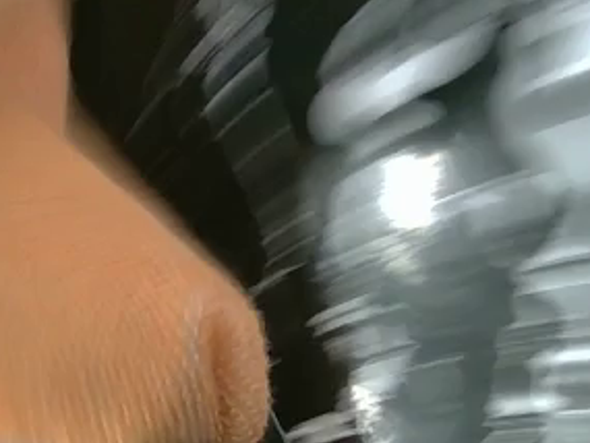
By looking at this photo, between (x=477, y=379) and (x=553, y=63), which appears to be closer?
(x=553, y=63)

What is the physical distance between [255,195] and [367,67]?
0.134ft

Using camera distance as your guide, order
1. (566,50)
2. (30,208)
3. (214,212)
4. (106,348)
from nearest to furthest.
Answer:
(106,348) → (30,208) → (566,50) → (214,212)

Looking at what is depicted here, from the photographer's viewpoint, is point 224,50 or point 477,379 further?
point 477,379

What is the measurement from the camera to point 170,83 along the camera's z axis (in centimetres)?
18.9

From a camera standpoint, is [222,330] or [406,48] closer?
[222,330]

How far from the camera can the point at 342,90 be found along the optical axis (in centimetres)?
18.5

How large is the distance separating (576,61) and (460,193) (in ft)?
0.121

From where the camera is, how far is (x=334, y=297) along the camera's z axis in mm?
209

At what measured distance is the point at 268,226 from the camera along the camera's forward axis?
0.202 m

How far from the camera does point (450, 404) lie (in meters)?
0.219

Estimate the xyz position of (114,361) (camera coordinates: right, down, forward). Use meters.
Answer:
(-0.026, 0.020, 0.112)

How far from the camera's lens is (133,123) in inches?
7.66

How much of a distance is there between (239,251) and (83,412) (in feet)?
0.326

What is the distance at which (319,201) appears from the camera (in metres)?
0.197

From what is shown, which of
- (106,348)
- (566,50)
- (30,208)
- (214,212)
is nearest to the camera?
(106,348)

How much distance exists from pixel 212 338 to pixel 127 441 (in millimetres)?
19

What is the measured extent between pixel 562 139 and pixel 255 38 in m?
0.070

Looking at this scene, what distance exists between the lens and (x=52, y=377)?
11.3cm

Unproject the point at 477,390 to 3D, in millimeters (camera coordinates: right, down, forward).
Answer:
(48, 45, 216)

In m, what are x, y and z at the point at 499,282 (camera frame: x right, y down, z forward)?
(0.049, 0.015, 0.200)

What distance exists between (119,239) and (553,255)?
111mm

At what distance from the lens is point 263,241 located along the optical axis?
0.204 m
